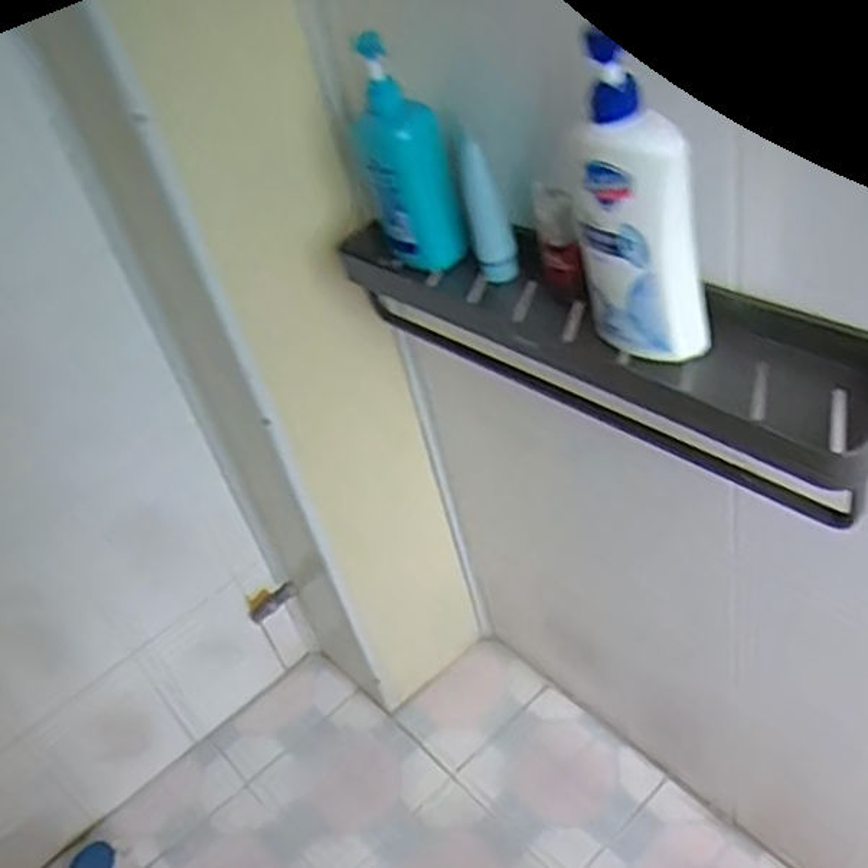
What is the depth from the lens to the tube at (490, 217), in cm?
86.7
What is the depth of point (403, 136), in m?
0.872
